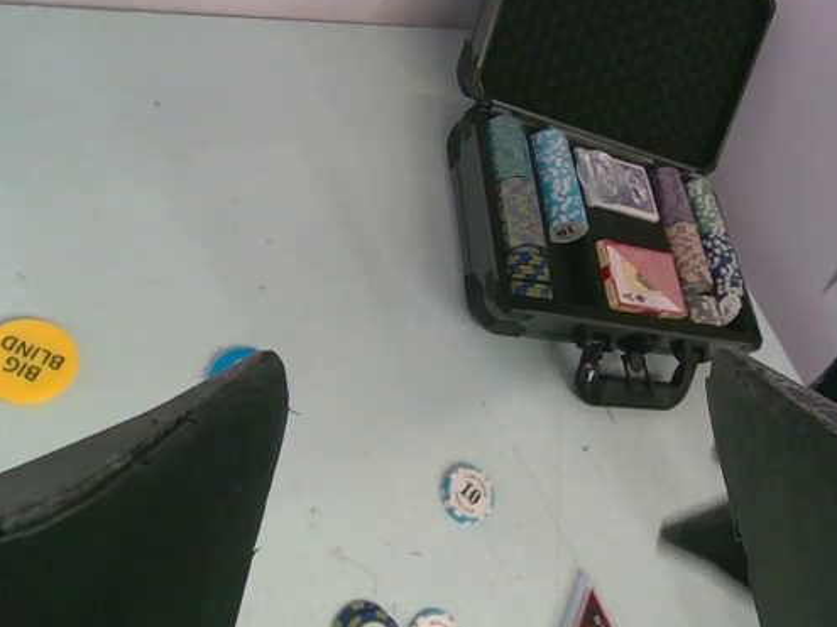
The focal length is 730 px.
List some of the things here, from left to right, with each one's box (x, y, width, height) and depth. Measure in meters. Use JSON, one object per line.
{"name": "white poker chip", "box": [441, 461, 53, 63], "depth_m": 0.527}
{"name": "playing card deck", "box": [575, 149, 84, 72], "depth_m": 0.712}
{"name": "playing card deck", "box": [597, 240, 90, 78], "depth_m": 0.664}

